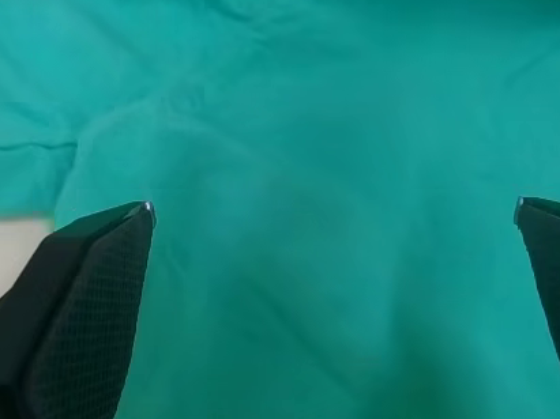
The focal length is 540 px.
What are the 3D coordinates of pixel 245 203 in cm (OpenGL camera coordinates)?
(-1.0, 0.2, -15.9)

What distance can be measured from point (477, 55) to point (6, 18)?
0.511ft

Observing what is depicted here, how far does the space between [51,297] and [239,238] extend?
8.9 centimetres

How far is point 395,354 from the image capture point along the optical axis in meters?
0.143

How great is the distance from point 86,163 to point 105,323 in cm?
8.5

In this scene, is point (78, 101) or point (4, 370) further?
point (78, 101)

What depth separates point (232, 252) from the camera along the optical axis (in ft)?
0.504

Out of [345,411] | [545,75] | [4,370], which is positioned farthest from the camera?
[545,75]

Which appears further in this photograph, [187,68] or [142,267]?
[187,68]

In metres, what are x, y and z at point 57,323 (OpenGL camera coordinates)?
(-0.026, -0.014, -0.066)

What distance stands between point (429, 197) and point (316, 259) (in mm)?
40

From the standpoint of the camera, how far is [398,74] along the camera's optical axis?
0.175m

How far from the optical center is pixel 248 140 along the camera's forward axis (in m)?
0.165

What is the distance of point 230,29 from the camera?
0.173 metres

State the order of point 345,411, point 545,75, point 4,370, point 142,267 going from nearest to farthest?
1. point 4,370
2. point 142,267
3. point 345,411
4. point 545,75

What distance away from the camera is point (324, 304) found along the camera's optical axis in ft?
0.487

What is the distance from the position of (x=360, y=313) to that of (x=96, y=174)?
0.083 metres

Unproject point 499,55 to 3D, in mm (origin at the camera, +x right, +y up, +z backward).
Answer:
(75, 53, -179)

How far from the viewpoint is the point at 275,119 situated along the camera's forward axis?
0.169 m

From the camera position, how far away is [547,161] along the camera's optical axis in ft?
0.559

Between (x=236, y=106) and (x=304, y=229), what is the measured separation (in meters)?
0.045

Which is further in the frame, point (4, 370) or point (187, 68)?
point (187, 68)

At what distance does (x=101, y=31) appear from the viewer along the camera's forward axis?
6.79 inches
